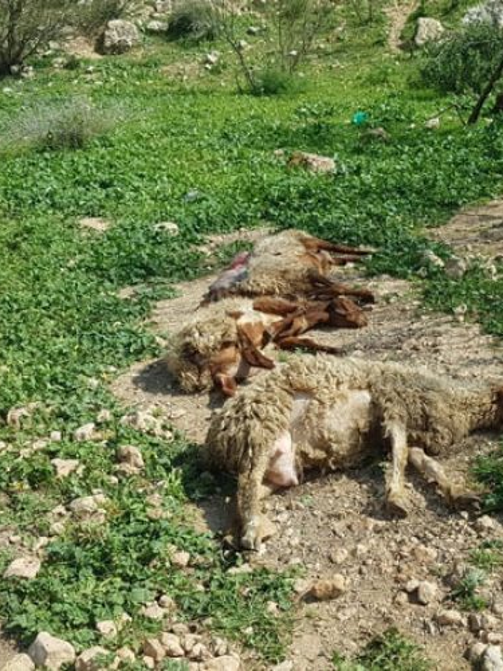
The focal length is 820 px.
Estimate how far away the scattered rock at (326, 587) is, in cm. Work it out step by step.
Edge pixels: (306, 593), (347, 584)
True size ~ 20.4 cm
Size in pixels = sqrt((347 - 306)**2 + (593 - 584)**2) = 42 px
Depth = focal length * true size / size in pixels = 820 * 20.4 / 42 = 398.3 cm
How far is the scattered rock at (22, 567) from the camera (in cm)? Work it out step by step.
Edge pixels: (7, 565), (40, 568)
True size ~ 16.3 cm
Size in pixels = sqrt((40 - 7)**2 + (568 - 565)**2) = 33 px
Depth = focal length * true size / size in pixels = 820 * 16.3 / 33 = 405.0 cm
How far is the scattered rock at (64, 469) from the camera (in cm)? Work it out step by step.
Edge pixels: (50, 463), (81, 465)
True size ~ 18.2 cm
Size in pixels = sqrt((81 - 50)**2 + (465 - 463)**2) = 31 px
Depth = focal length * true size / size in pixels = 820 * 18.2 / 31 = 481.4 cm
